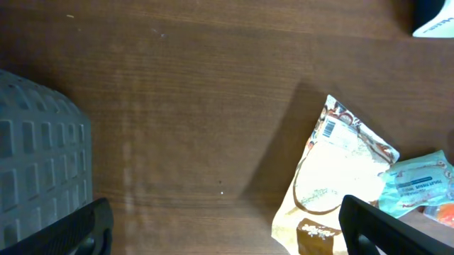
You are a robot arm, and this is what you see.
Which direction, left or right, do you sweep the barcode @ (328, 127) to get it farther from the gripper, as the camera sees it?
Right
If the gripper must move toward the barcode @ (328, 127), should it shift left or right in the camera image?
Right
